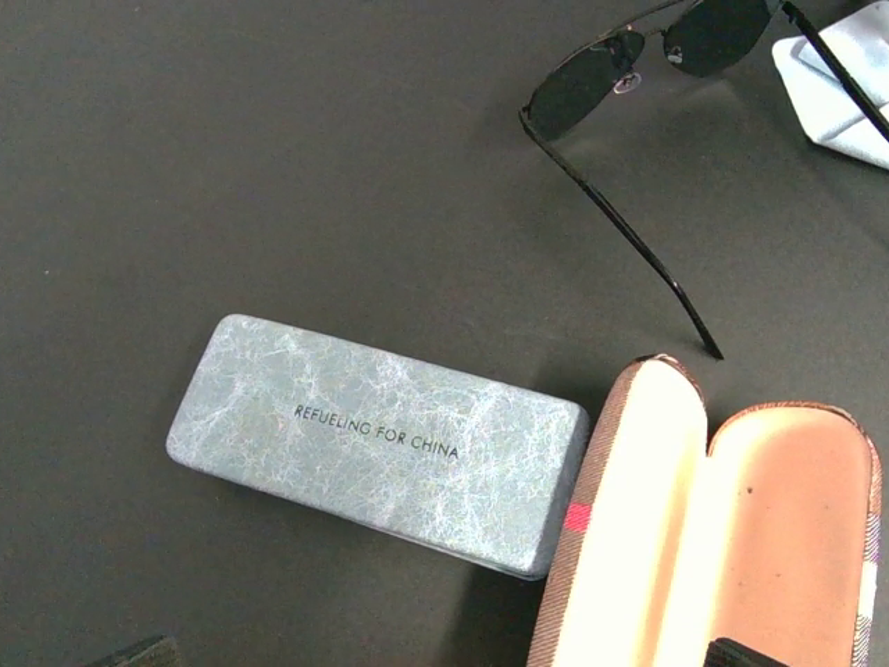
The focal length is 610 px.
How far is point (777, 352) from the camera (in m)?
0.268
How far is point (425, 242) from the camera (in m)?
0.298
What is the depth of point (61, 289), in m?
0.303
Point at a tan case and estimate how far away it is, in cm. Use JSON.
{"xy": [717, 548], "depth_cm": 23.7}
